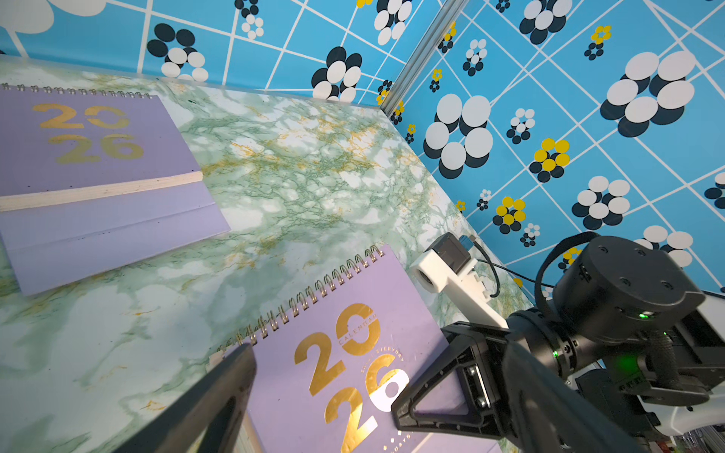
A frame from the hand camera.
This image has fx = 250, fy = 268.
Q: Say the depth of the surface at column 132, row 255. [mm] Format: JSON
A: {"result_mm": 241}
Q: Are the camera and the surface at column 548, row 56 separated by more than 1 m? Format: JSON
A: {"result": false}
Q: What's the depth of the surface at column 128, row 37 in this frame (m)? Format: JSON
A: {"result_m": 0.353}
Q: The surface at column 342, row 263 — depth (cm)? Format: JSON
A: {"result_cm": 38.0}
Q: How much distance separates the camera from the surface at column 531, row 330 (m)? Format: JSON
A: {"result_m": 0.221}
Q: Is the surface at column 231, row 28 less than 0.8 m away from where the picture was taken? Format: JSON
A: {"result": true}
